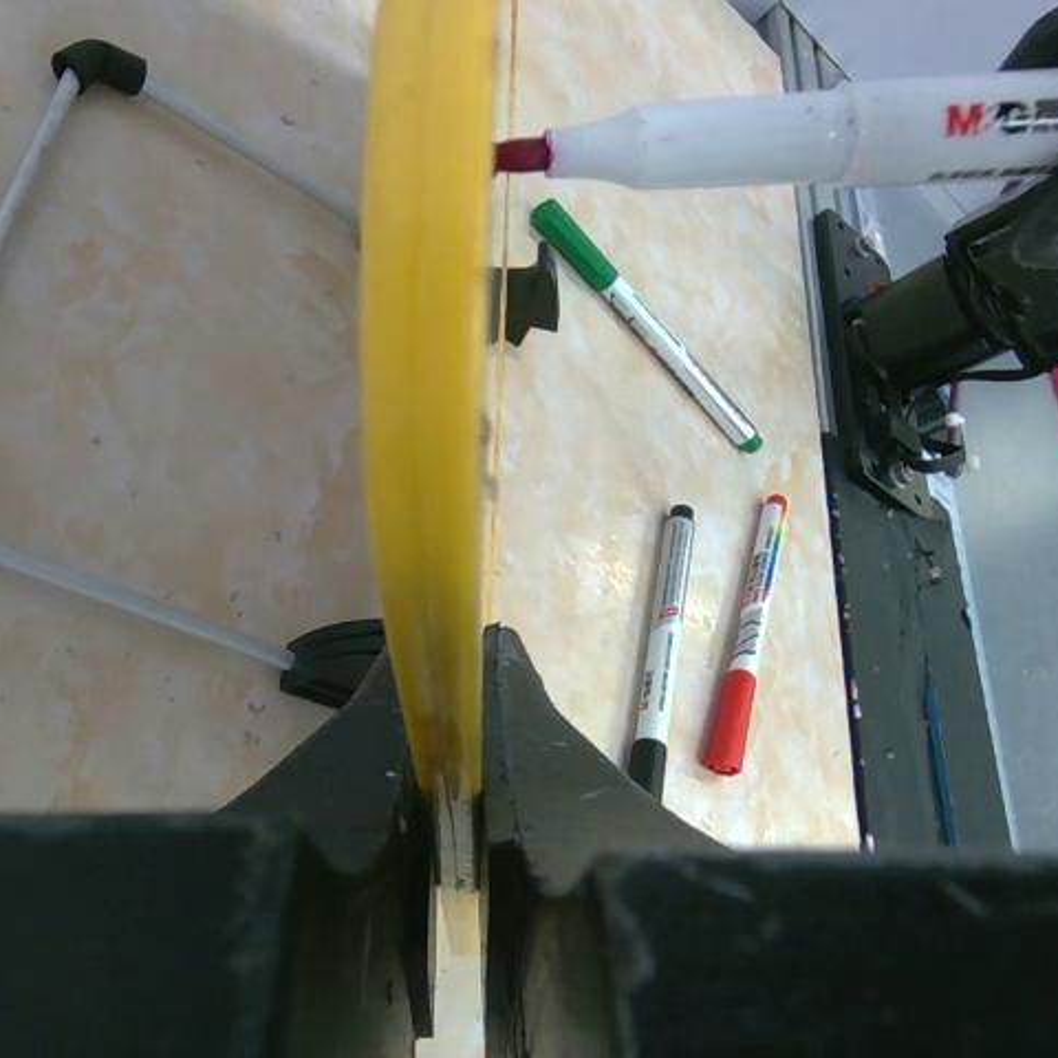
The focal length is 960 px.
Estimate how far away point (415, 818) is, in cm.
9.1
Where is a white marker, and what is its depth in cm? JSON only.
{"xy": [979, 126], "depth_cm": 9.4}
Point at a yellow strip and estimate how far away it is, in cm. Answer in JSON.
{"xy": [415, 309], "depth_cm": 6.1}
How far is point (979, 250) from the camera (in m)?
0.46
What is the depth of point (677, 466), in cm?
38.6
